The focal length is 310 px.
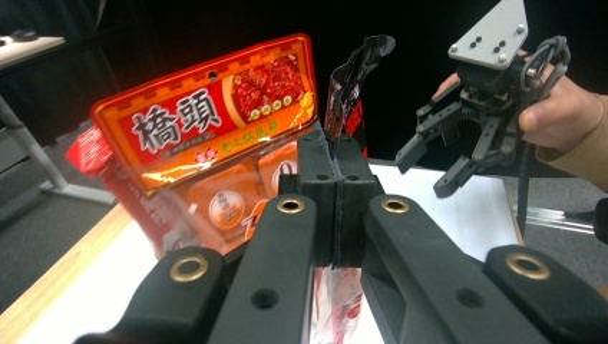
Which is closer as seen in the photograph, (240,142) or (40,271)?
(240,142)

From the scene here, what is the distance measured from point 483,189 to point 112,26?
4.431 ft

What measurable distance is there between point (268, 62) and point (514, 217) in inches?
14.18

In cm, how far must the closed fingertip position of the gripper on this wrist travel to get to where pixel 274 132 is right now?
19.6

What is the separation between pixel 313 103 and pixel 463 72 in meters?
0.143

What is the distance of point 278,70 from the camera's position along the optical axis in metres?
0.280

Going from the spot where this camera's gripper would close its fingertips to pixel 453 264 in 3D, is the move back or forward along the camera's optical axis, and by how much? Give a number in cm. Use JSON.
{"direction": "back", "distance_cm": 5.0}

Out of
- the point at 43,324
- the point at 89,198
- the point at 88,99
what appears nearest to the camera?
the point at 43,324

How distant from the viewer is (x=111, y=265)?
0.393 m

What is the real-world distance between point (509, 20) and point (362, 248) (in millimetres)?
276

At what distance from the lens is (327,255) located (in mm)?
91

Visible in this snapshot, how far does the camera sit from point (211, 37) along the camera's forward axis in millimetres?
1132

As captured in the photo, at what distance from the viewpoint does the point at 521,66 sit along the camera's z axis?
0.835ft

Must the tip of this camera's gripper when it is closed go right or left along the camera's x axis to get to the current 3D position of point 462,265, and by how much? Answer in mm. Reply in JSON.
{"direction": "right", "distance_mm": 25}

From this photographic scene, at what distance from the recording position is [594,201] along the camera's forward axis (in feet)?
4.286

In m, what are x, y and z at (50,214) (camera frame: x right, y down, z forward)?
(-1.220, 0.202, 1.487)

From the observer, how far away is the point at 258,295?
0.054m

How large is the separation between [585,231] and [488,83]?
1369 millimetres

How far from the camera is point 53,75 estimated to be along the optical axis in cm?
190.5

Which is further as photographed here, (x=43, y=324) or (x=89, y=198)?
(x=89, y=198)

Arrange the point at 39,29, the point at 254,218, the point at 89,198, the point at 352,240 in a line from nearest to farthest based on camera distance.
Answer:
the point at 352,240, the point at 254,218, the point at 89,198, the point at 39,29

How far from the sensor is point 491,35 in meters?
0.265

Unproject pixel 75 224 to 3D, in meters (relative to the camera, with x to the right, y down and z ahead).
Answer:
(-1.051, 0.239, 1.419)

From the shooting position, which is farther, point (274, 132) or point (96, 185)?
point (96, 185)

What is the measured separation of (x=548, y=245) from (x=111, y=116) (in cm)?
147.8

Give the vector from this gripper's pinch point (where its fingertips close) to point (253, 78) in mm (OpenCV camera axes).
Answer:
(-49, -77, 163)

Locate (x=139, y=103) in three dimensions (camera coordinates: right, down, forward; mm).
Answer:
(-123, -51, 233)
